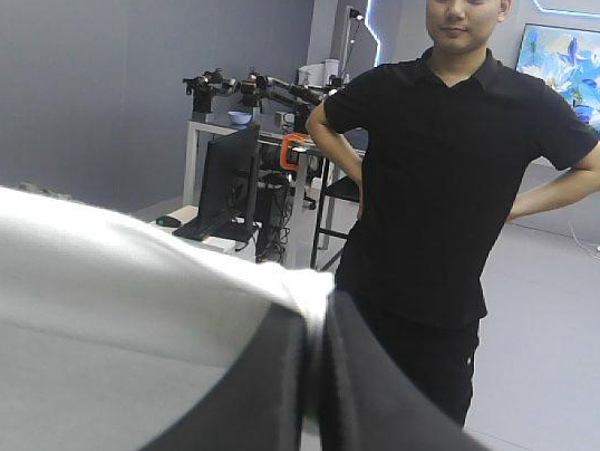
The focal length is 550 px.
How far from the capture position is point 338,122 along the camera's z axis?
109.6 cm

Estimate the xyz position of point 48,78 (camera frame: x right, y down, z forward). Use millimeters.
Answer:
(-937, -548, 2047)

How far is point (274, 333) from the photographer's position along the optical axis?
0.323ft

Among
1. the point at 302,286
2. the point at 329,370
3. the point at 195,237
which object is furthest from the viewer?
the point at 195,237

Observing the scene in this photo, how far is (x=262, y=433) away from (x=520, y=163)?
951 millimetres

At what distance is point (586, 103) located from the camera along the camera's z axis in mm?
3434

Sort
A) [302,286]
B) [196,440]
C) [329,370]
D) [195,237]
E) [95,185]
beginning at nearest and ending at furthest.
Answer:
[196,440] → [329,370] → [302,286] → [195,237] → [95,185]

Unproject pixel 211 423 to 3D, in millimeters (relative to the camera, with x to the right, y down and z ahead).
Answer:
(-11, 25, 73)

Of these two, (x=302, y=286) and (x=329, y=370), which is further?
(x=302, y=286)

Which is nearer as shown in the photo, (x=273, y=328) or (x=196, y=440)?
(x=196, y=440)

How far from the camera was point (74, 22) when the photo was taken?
81.37 inches

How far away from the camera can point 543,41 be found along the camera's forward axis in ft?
11.27

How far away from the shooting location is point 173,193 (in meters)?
3.01

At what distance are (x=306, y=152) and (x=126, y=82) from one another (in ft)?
3.03

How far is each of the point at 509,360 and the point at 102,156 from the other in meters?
1.96

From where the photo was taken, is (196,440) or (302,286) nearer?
(196,440)

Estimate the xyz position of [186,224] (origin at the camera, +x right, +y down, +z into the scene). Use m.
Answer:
(-0.386, -0.003, 1.888)

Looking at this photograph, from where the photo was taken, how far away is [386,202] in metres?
1.02

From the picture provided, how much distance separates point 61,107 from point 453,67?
1.73 m

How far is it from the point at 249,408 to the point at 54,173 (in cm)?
236.6

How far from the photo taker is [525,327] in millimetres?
2695

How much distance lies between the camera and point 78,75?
85.44 inches

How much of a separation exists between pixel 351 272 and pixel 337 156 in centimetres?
24.1
